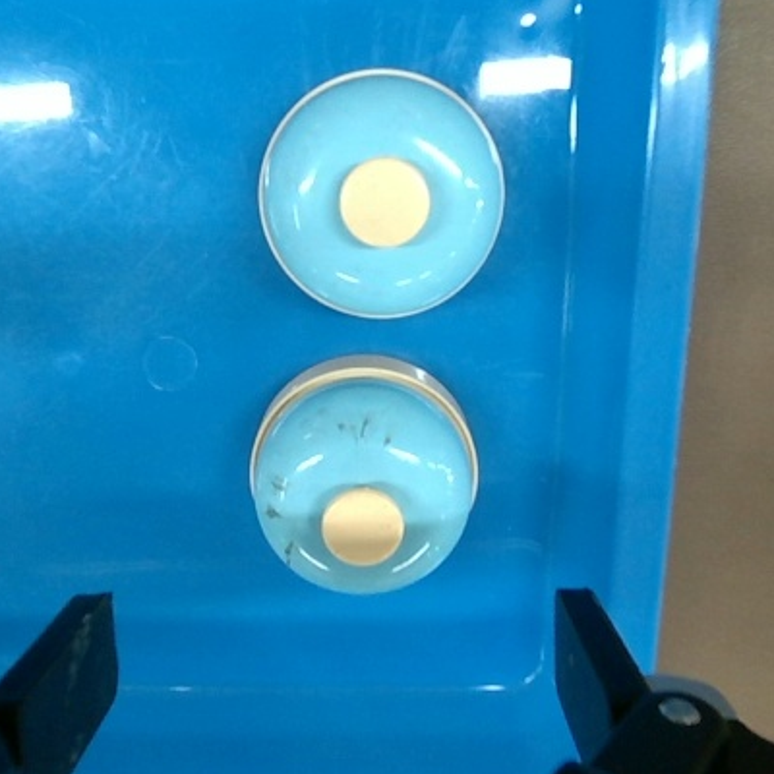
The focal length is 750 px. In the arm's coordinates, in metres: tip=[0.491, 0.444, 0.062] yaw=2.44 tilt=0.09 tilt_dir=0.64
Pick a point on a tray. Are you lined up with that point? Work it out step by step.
Tray: pixel (37, 327)
Where the gripper would land: (339, 564)
Offset right in the picture ≈ -0.089 m
Offset up in the picture ≈ 0.051 m
Picture right, in the arm's axes = (cos(yaw), sin(yaw)) = (cos(2.44), sin(2.44)) = (-0.764, 0.645)
Picture up, in the arm's axes = (-sin(yaw), cos(yaw)) = (-0.645, -0.764)
Move = offset right · picture right + offset up · picture up = -0.089 · (-0.764, 0.645) + 0.051 · (-0.645, -0.764) = (0.035, -0.096) m
New position = tip + move = (0.491, 0.444) + (0.035, -0.096) = (0.526, 0.348) m
Distance to move = √(0.035² + (-0.096)²) = 0.102 m
Lined up (within 0.02 m)? 0.102 ≥ 0.02, so no
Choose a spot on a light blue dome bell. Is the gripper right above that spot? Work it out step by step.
Light blue dome bell: pixel (382, 182)
Where the gripper would land: (339, 564)
Offset right in the picture ≈ 0.011 m
Offset up in the picture ≈ 0.091 m
Picture right, in the arm's axes = (cos(yaw), sin(yaw)) = (cos(2.44), sin(2.44)) = (-0.764, 0.645)
Picture up, in the arm's axes = (-sin(yaw), cos(yaw)) = (-0.645, -0.764)
Move = offset right · picture right + offset up · picture up = 0.011 · (-0.764, 0.645) + 0.091 · (-0.645, -0.764) = (-0.067, -0.062) m
New position = tip + move = (0.491, 0.444) + (-0.067, -0.062) = (0.424, 0.382) m
Distance to move = √((-0.067)² + (-0.062)²) = 0.091 m
Lined up (within 0.02 m)? 0.091 ≥ 0.02, so no
